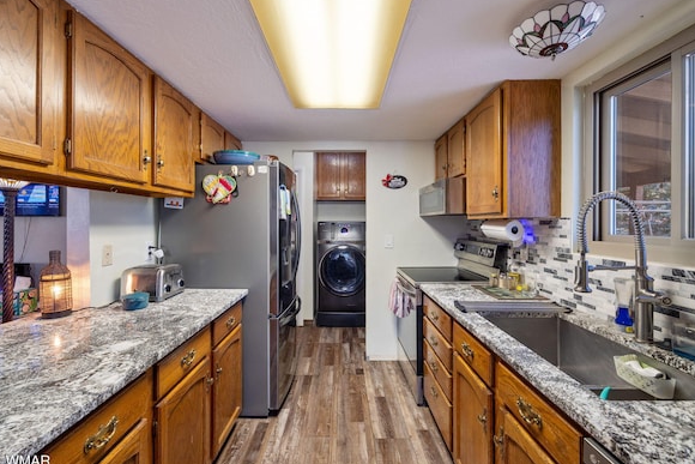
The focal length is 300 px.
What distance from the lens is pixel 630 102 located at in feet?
4.90

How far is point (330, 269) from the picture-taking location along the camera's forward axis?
12.7 ft

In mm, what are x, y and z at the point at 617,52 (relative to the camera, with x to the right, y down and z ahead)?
(1202, -802, 1395)

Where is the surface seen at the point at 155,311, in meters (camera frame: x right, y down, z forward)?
(-0.98, 0.40, 1.51)

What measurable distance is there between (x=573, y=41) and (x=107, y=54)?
1.84m

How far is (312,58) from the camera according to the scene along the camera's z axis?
1.46 metres

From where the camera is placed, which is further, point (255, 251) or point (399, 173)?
point (399, 173)

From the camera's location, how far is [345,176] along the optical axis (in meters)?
3.87

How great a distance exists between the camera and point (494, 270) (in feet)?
7.54

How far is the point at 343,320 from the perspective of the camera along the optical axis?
3.90 metres

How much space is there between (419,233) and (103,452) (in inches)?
104

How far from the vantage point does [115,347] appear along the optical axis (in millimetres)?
1065

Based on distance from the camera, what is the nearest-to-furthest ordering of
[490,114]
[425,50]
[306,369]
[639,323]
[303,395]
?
1. [639,323]
2. [425,50]
3. [490,114]
4. [303,395]
5. [306,369]

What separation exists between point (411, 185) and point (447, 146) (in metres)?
0.51

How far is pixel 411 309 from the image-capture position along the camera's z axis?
7.84 feet

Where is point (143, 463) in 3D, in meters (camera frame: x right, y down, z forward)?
(-0.69, 0.77, 1.01)

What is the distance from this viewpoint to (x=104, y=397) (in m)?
0.79

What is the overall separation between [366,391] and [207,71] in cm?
243

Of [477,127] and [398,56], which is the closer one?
[398,56]

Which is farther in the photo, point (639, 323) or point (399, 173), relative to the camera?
point (399, 173)

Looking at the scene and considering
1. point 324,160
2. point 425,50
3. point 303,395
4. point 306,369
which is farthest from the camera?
point 324,160

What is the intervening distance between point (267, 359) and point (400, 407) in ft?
3.37

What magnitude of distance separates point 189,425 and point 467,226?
2.64 meters
